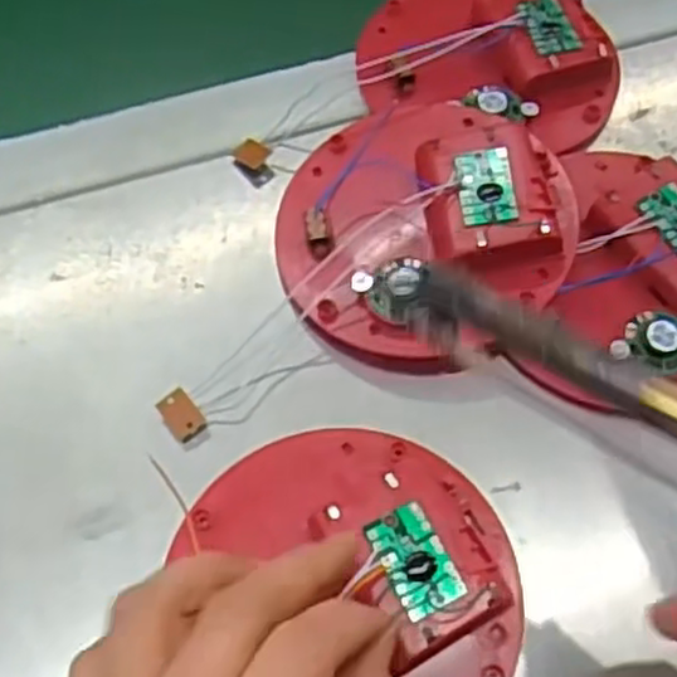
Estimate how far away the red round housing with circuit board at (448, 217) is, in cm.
38.0
